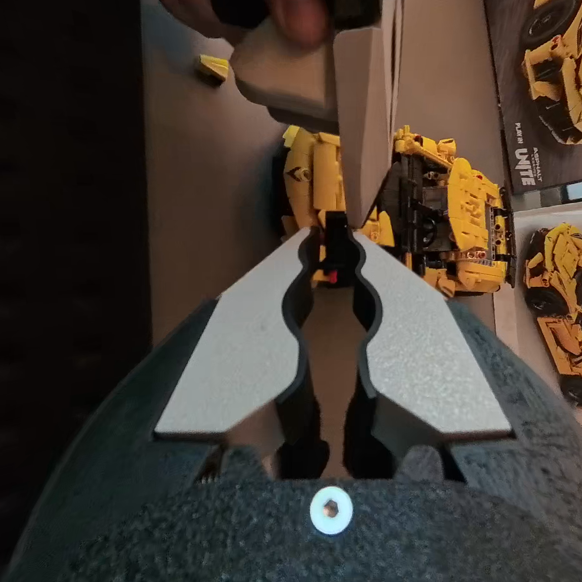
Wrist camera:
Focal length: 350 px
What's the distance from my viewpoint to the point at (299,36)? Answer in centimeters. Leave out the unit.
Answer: 11.0
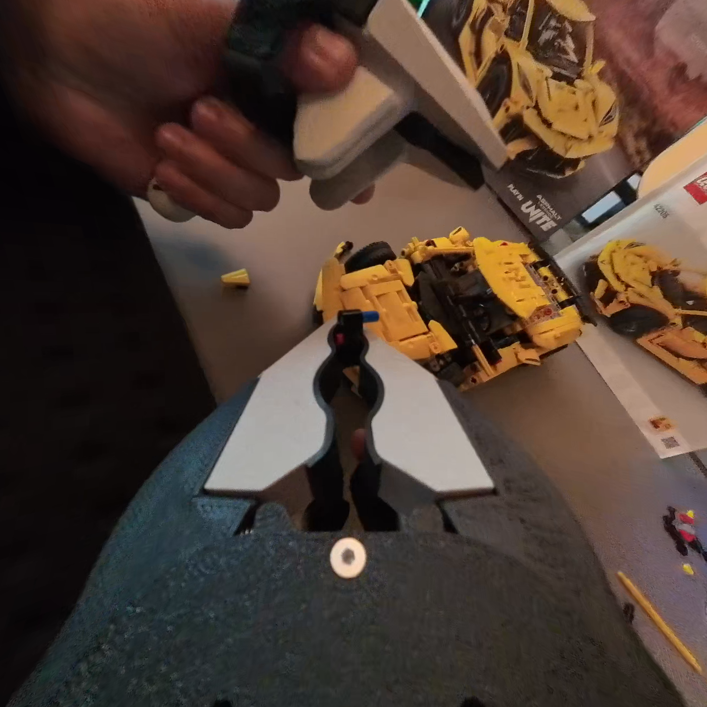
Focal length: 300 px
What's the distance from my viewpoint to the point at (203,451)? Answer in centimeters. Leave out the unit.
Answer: 7.2
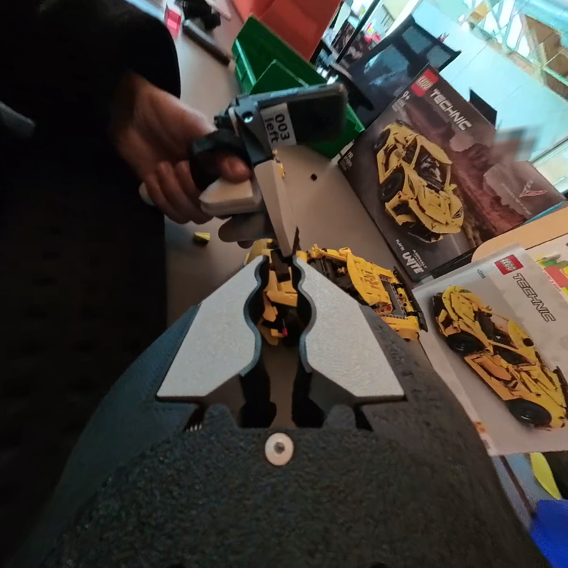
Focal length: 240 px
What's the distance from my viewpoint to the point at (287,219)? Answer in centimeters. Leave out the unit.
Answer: 15.0
